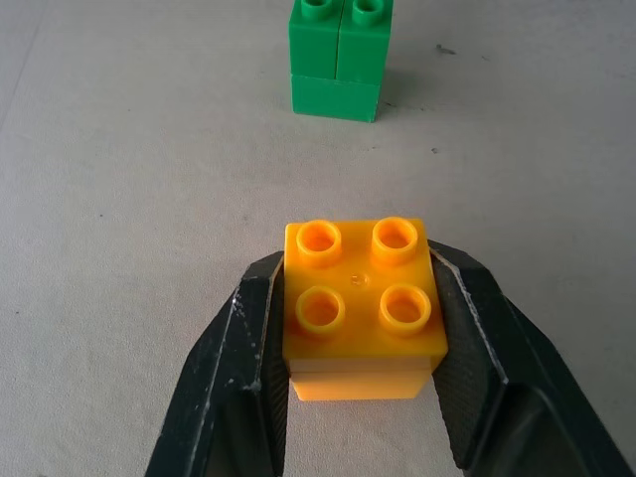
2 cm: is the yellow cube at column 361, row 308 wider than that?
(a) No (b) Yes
(b)
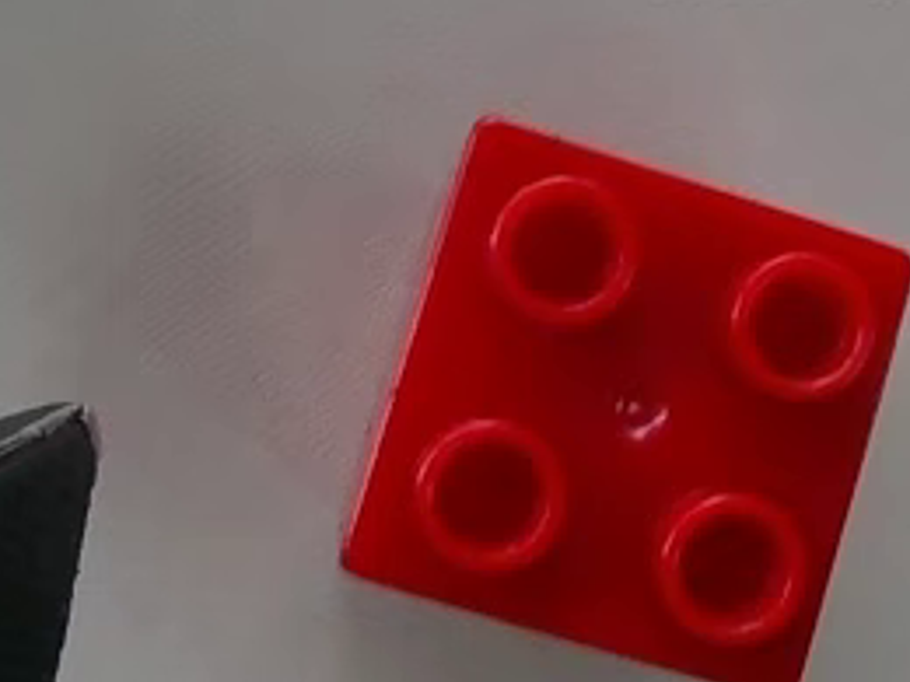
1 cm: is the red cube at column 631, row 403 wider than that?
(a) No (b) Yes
(b)
